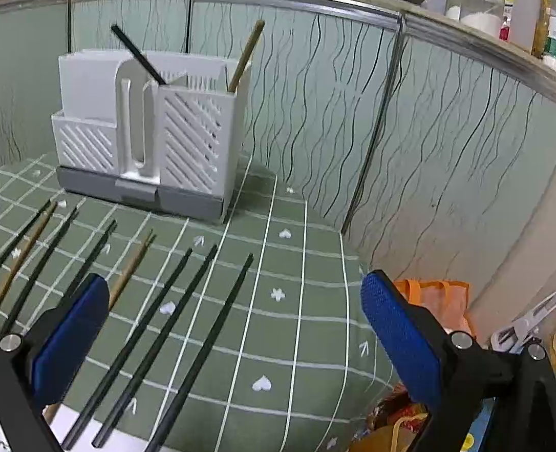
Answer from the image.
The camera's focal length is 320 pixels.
Depth-wise, of the white slotted utensil holder at pixel [147, 125] and the spot at [35, 341], the nearer is the spot at [35, 341].
distance from the spot at [238, 347] to the green checked cloth at pixel [288, 325] is roughly five centimetres
The distance from the spot at [215, 203] to the spot at [54, 216] is twenty-one centimetres.
Comparing the spot at [215, 203] with the green checked cloth at pixel [288, 325], the object at greater depth is the spot at [215, 203].
The z-distance from the camera to the spot at [54, 216] is thirty-two centimetres.
The spot at [110, 436] appears at a camera distance of seventeen centimetres.
